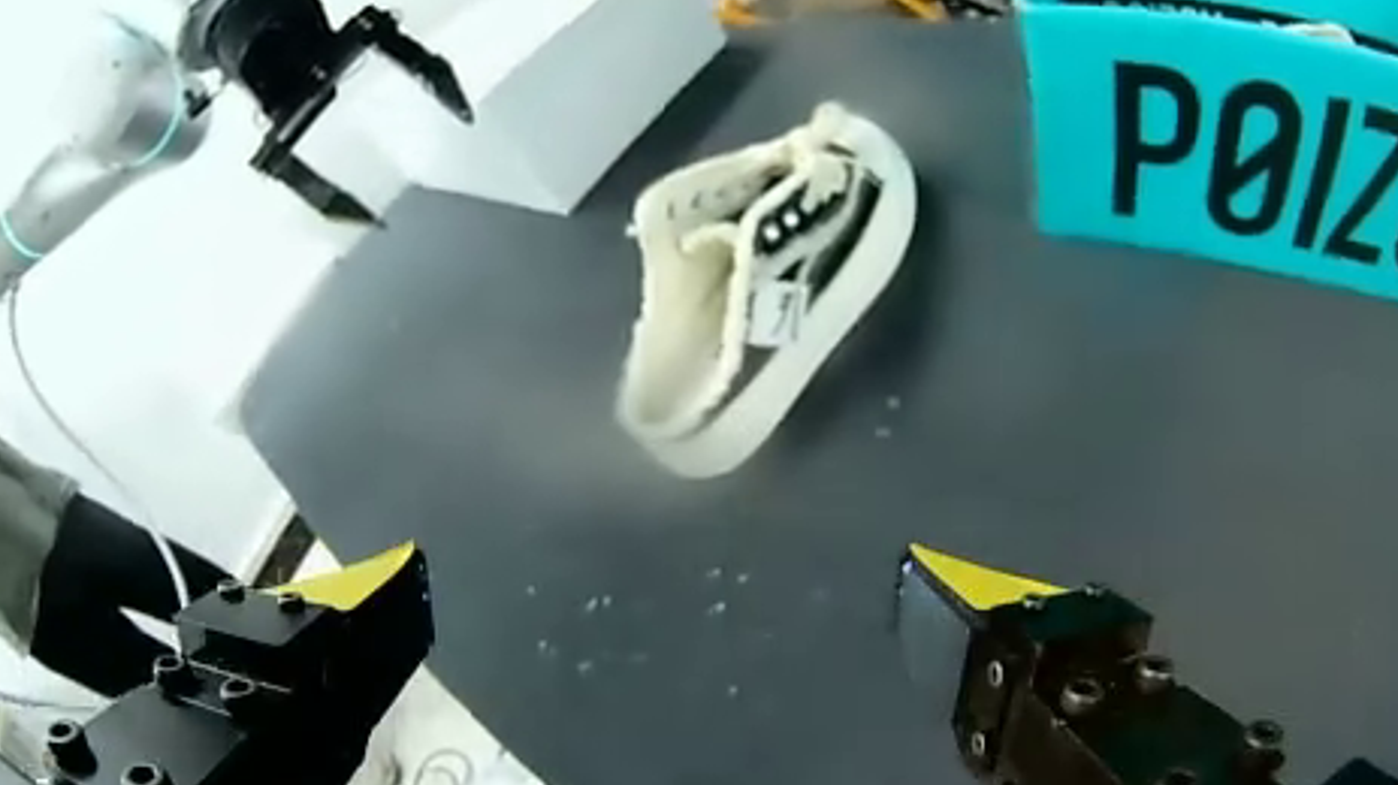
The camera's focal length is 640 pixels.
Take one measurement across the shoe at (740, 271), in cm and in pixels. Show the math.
Real span ≈ 13.7 cm
Endpoints: (644, 197), (834, 345)
Span in the image = √((834 − 644)² + (345 − 197)²) = 241 px
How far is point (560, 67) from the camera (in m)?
0.525
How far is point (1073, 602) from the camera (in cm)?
7.5
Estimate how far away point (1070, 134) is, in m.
0.276
